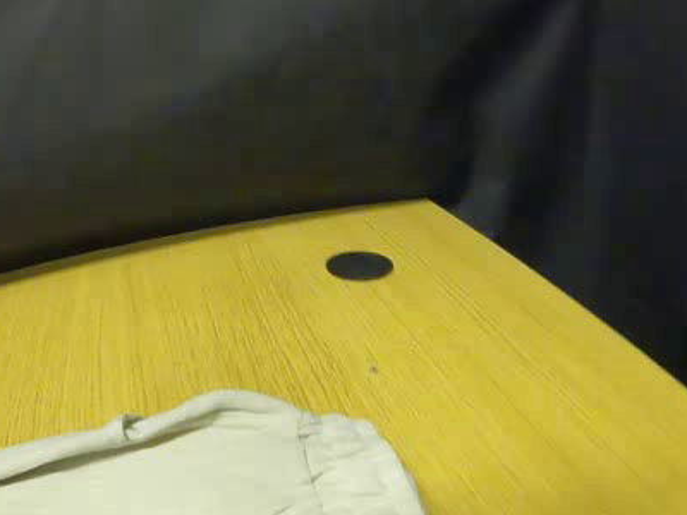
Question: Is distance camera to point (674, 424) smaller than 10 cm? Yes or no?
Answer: no

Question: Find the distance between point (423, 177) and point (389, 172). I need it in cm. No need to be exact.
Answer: 4 cm

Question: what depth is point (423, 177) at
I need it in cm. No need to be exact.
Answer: 59 cm

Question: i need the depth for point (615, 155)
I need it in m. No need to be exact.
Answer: 0.57 m

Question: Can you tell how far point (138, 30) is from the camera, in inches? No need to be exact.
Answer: 16 in

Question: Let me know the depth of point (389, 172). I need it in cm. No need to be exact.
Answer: 57 cm

